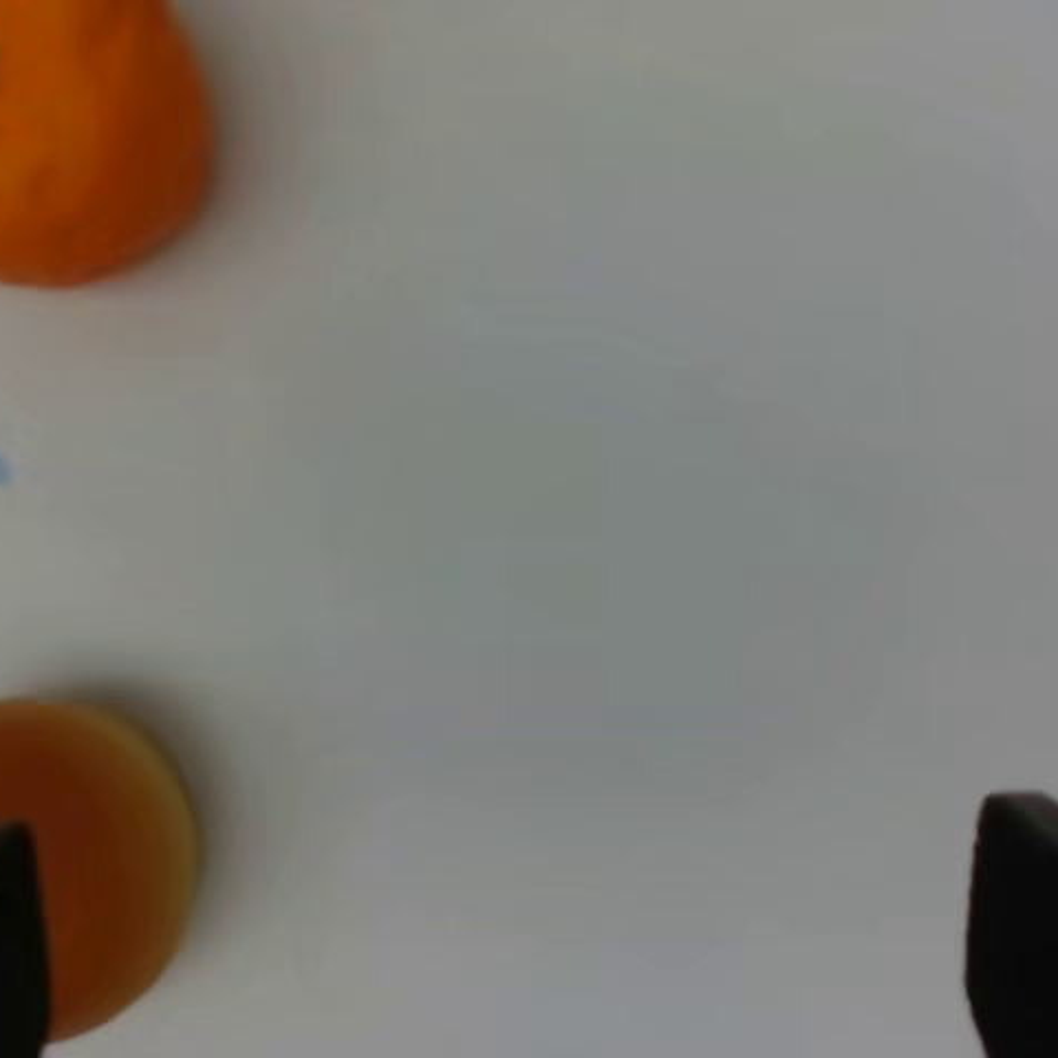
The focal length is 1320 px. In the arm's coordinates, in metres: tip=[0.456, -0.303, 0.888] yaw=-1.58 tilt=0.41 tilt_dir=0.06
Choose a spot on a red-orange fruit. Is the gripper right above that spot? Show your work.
Red-orange fruit: pixel (93, 860)
Where the gripper would land: (503, 696)
Offset right in the picture ≈ -0.072 m
Offset up in the picture ≈ -0.024 m
Picture right, in the arm's axes = (cos(yaw), sin(yaw)) = (cos(-1.58), sin(-1.58)) = (-0.009, -1.000)
Picture up, in the arm's axes = (-sin(yaw), cos(yaw)) = (1.000, -0.009)
Move = offset right * picture right + offset up * picture up = -0.072 * (-0.009, -1.000) + (-0.024) * (1.000, -0.009) = (-0.023, 0.072) m
New position = tip + move = (0.456, -0.303) + (-0.023, 0.072) = (0.433, -0.231) m
Length of the move = sqrt((-0.023)^2 + 0.072^2) = 0.076 m
Lined up (within 0.02 m)? 0.076 >= 0.02, so no
